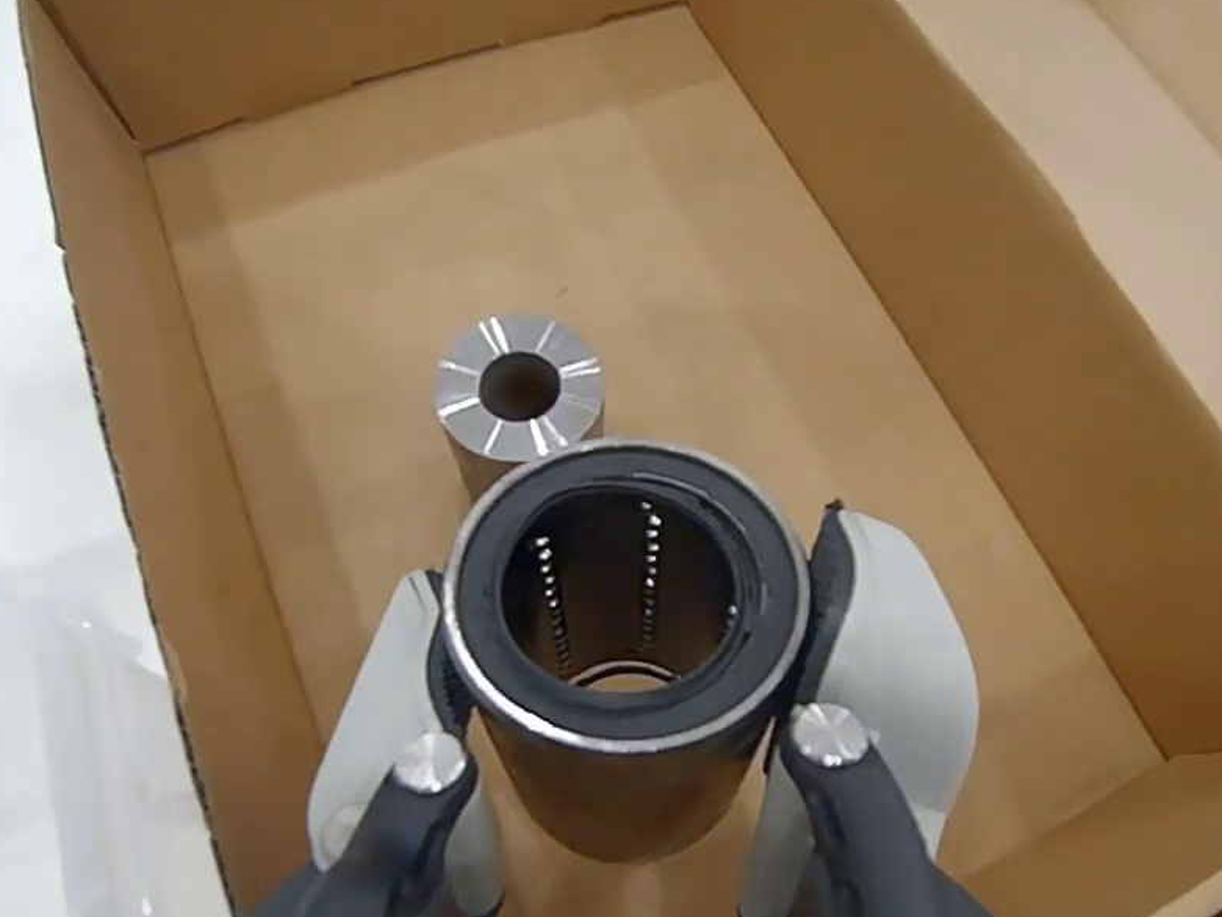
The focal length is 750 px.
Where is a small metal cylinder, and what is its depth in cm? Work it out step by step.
Location: (517, 393)
Endpoints: (442, 427), (592, 352)
Apparent size = √((592 − 442)² + (427 − 352)²) = 168 px
Physical size ≈ 3.7 cm
Distance = focal length × physical size / apparent size = 750 × 3.7 / 168 = 16.5 cm
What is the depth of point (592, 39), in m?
0.265
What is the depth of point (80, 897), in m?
0.172
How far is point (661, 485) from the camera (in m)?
0.116
